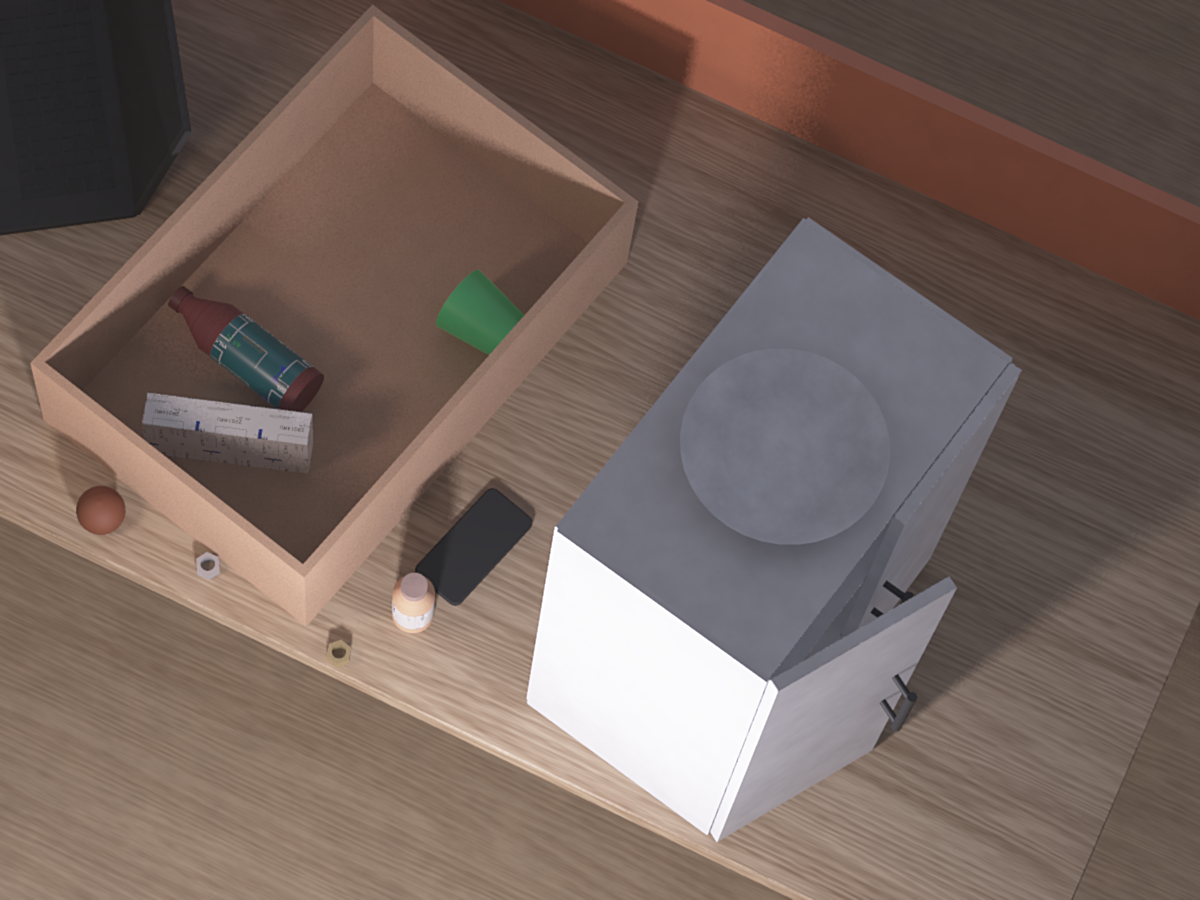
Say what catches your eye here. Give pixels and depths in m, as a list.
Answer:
- laptop (86, 109): 3.971 m
- plate (785, 446): 3.263 m

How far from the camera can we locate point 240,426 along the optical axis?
3.75m

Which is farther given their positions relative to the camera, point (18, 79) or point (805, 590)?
point (18, 79)

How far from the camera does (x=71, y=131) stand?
12.989 ft

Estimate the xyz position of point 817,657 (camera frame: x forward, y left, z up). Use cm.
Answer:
(318.8, -21.2, -20.2)

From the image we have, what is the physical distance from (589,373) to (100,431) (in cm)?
59.2

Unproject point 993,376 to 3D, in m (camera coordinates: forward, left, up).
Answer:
(3.311, -0.398, 0.074)

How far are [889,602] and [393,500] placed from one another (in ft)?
1.89

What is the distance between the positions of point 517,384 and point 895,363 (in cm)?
69.7

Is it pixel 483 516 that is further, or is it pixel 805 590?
pixel 483 516

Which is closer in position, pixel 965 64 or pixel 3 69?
pixel 3 69

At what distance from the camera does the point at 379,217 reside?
155.78 inches

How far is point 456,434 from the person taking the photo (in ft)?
12.41

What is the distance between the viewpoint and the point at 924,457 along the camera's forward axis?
3273 millimetres

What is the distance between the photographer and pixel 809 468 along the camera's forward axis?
3256 millimetres

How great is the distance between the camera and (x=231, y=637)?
4.41m

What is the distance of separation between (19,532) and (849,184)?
1.25 metres

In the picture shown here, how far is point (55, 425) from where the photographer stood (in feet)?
12.53
